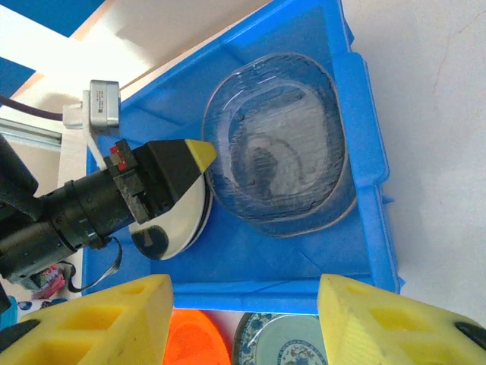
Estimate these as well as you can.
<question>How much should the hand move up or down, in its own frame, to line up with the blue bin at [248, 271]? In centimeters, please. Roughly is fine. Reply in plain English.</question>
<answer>For the arm to point straight at the blue bin at [248, 271], its up/down shift in gripper coordinates is 17cm down.</answer>
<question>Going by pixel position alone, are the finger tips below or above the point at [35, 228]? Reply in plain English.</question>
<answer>In the frame, the finger tips are below the point at [35, 228].</answer>
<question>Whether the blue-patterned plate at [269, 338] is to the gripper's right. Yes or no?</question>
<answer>yes</answer>
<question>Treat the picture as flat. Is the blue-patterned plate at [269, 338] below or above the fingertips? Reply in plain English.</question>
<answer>The blue-patterned plate at [269, 338] appears below the fingertips in the picture.</answer>
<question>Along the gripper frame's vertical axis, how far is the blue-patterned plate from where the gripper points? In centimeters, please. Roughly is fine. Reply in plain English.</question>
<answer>The up/down move of the end effector in its own frame that lines it up with the blue-patterned plate is 21cm down.</answer>
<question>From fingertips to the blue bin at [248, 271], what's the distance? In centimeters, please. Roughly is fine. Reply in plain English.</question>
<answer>Right now, the blue bin at [248, 271] is 25cm from the gripper tips.</answer>
